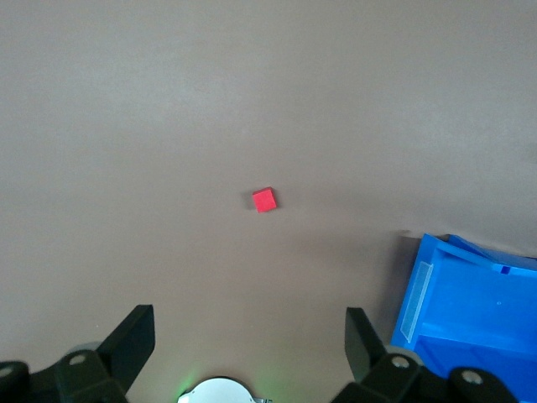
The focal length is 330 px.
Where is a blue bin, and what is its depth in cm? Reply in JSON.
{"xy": [468, 312], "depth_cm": 64.2}
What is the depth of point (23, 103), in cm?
59.1
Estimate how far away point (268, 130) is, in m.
0.588
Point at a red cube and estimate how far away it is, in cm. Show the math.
Position in the image: (263, 197)
Edge pixels: (261, 190), (268, 210)
Size in pixels = √((268 - 261)² + (210 - 190)²) = 21 px
True size ≈ 3.9 cm
Distance = focal length · true size / size in pixels = 330 · 3.9 / 21 = 61.3 cm
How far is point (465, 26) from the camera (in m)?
0.538
